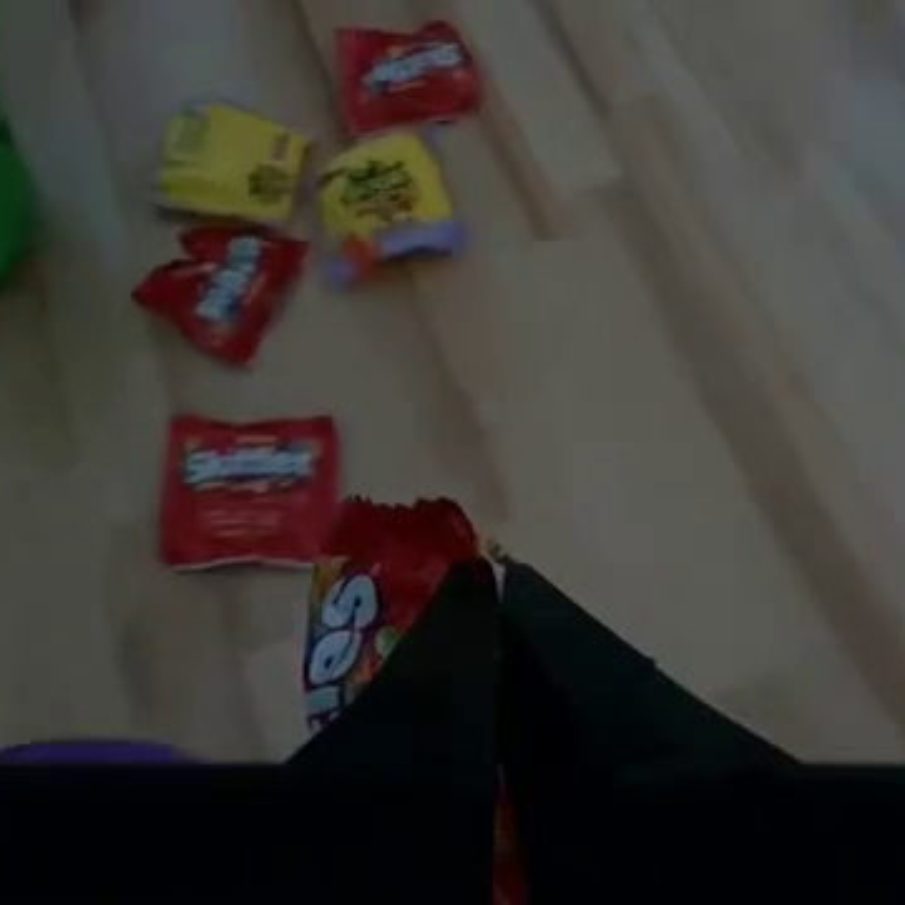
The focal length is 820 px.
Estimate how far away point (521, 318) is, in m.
0.420
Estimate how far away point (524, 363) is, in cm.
41.0
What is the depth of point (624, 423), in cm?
39.6
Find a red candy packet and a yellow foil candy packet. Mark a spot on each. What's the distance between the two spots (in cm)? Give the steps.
Red candy packet: at (214, 290), depth ≈ 40.6 cm
Yellow foil candy packet: at (230, 154), depth ≈ 44.2 cm
Gap across the image ≈ 8.1 cm
Depth gap = 44.2 − 40.6 = 3.6 cm
Distance = √(gap across the image² + depth gap²) = √(8.1² + 3.6²) = 8.9 cm
